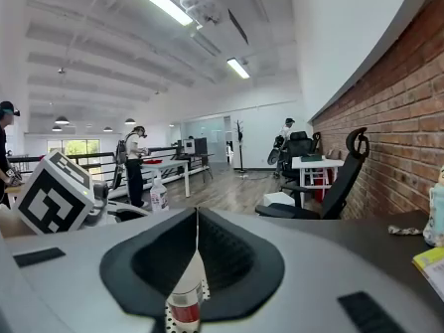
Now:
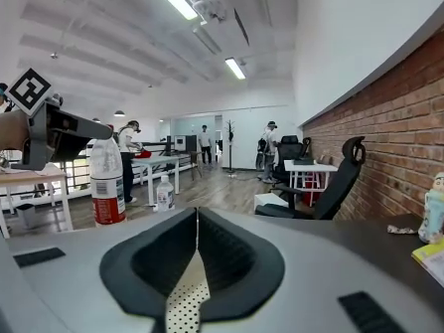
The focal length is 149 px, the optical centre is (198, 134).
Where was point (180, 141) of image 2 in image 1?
[189, 145]
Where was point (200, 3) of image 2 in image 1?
[193, 8]
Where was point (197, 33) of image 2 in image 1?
[195, 37]
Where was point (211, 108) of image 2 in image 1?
[218, 110]
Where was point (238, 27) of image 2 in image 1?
[235, 27]
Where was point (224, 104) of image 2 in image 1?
[232, 105]
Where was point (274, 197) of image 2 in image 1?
[283, 196]
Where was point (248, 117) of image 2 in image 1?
[257, 116]
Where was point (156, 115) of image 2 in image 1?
[166, 121]
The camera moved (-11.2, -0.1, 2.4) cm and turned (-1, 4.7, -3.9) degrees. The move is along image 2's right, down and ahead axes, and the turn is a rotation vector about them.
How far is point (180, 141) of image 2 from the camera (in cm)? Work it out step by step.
In image 1: (189, 145)
Lens distortion: small
Corrected for the turn = (189, 145) rotated by (1, -4.7, 3.9) degrees = (176, 141)
Shift in x = 176 - 180 = -4 px, too small to triangulate
Estimated depth ≈ 429.6 cm
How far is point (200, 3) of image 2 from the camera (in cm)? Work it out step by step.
In image 1: (193, 8)
Lens distortion: too large to triangulate
Estimated depth ≈ 150.5 cm
